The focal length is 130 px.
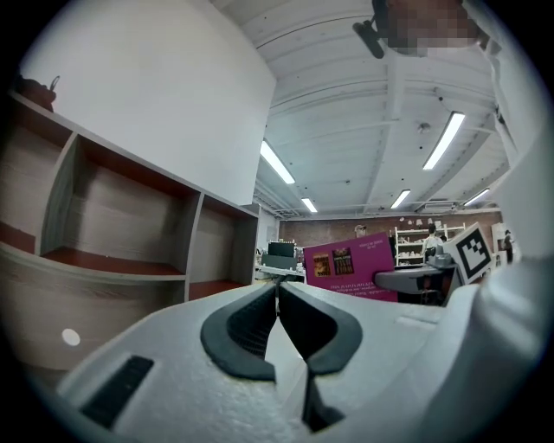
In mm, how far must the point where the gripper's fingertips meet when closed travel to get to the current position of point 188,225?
299

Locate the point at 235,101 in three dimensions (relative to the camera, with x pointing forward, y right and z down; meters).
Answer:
(0.557, -0.232, -0.655)

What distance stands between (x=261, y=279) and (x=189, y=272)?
304.9 centimetres

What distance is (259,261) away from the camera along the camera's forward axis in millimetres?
3058

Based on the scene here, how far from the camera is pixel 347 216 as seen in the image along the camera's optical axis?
4158 mm

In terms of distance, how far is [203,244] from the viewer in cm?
43.1

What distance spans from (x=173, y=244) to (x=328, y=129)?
2251 mm

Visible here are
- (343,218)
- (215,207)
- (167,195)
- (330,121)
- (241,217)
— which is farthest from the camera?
(343,218)

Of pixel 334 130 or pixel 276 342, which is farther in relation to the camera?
pixel 334 130

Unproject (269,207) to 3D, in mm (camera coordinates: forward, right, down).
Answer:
(4598, -295, -460)

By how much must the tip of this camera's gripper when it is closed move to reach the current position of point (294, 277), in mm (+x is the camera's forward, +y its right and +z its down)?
(2688, 369, 1237)

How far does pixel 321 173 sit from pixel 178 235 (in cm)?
300.1

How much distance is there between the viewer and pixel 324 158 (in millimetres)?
2338

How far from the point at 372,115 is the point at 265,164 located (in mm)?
2089

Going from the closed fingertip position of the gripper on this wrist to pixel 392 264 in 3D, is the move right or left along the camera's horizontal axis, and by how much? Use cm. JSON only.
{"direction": "right", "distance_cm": 17.3}

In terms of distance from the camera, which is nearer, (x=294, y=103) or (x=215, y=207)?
(x=215, y=207)

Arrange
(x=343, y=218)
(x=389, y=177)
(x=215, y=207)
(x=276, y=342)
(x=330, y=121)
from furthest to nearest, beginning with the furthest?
1. (x=343, y=218)
2. (x=389, y=177)
3. (x=330, y=121)
4. (x=276, y=342)
5. (x=215, y=207)

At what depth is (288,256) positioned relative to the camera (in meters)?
2.641

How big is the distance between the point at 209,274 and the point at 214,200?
0.944 feet

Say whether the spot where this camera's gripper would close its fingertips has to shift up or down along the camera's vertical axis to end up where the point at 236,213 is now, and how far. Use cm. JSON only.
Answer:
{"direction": "up", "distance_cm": 7.9}

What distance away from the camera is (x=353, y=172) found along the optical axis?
259.0 centimetres

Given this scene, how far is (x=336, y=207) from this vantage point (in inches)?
158.51

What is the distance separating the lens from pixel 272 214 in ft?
16.021

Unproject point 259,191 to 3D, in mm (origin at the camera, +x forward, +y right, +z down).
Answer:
(3803, -555, -848)

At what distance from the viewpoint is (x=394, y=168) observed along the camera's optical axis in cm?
211.6

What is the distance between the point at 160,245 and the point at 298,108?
200.1cm

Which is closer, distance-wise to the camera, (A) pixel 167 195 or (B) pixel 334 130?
(A) pixel 167 195
